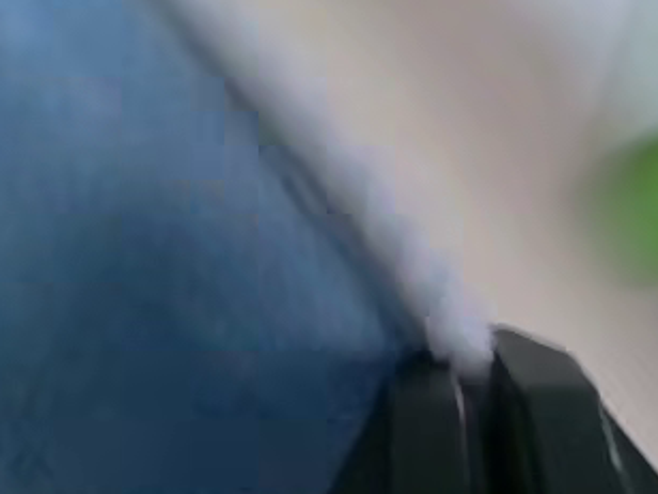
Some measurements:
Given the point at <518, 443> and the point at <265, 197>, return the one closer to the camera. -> point at <518, 443>
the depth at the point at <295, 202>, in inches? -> 3.6
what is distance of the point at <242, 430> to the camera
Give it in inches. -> 3.7
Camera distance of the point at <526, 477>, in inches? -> 2.6
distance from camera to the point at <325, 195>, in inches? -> 3.6
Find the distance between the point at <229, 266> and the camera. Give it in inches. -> 3.7
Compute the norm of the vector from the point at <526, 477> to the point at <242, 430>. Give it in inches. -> 1.5
